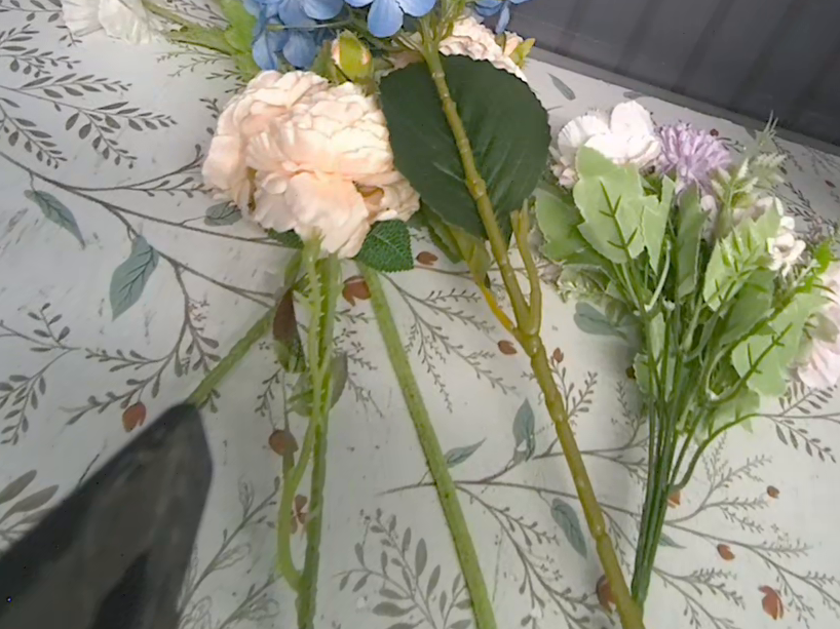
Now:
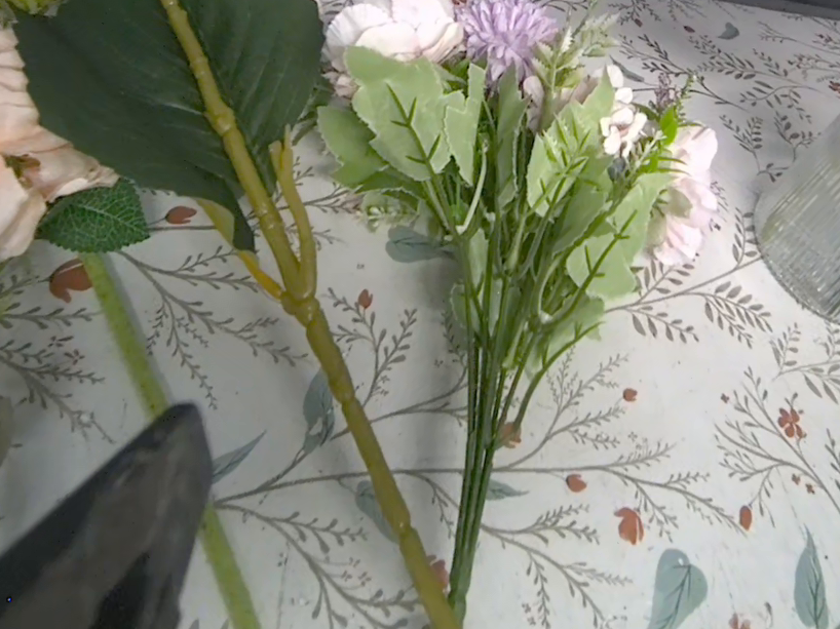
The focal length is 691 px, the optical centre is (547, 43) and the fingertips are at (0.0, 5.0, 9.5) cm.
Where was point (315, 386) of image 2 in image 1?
[522, 412]
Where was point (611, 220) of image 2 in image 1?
[772, 325]
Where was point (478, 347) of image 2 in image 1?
[655, 409]
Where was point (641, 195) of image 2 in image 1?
[797, 311]
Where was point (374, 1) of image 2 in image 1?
[597, 115]
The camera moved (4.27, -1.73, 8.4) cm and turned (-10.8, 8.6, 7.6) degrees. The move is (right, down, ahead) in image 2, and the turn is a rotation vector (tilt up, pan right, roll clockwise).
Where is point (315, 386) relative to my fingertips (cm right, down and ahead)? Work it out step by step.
In image 1: (522, 412)
Lens distortion: small
With the camera's turn undone = (522, 412) rotated by (10.8, -8.6, -7.6) degrees = (461, 268)
Shift in x = 461 − 315 = 146 px
Pixels from centre = 461 − 547 = -86 px
Depth = (focal length × move right − pixels from centre × move ahead) / shift = (691 × 4.27 − (-86) × 8.4) / 146 = (2950.57 − (-722.4)) / 146 = 3672.97 / 146 = 25.2 cm
Right of the camera ≈ -8.4 cm
Down from the camera ≈ 11.7 cm
From the fingertips = (right, down, depth) − fingertips = (-8.4, 11.7, 25.2) − (0.0, 5.0, 9.5) = (-8.4, 6.7, 15.7) cm
Would the fingertips close on that exact spot? no
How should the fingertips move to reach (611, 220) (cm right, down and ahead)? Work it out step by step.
In image 1: (772, 325)
Lens distortion: small, but non-square pixels can throw off triangulation
Depth ≈ 28.3 cm
Right of the camera ≈ 2.6 cm
Down from the camera ≈ 6.8 cm
From the fingertips = (right, down, depth) − fingertips = (2.6, 6.8, 28.3) − (0.0, 5.0, 9.5) = (2.6, 1.8, 18.8) cm
Would the fingertips close on that exact spot? no
